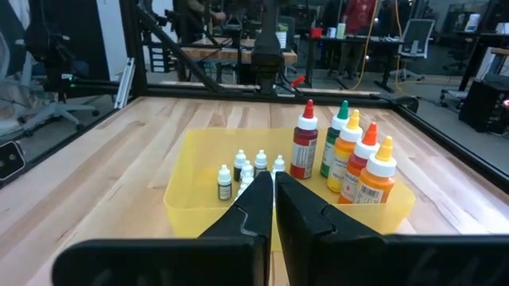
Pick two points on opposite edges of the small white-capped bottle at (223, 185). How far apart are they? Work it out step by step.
Actual size ~ 4.9 cm
Edge pixels: (222, 164), (225, 199)
Size in pixels = sqrt((225 - 222)**2 + (199 - 164)**2) = 35 px
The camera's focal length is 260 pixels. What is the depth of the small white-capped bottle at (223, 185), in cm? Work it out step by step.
Depth = focal length * actual size / size in pixels = 260 * 4.9 / 35 = 36.4 cm
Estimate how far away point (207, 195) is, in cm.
35.8
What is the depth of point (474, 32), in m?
3.680
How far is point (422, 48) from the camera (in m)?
4.056
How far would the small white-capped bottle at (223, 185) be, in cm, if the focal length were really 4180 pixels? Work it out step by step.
Depth = focal length * actual size / size in pixels = 4180 * 4.9 / 35 = 585.2 cm
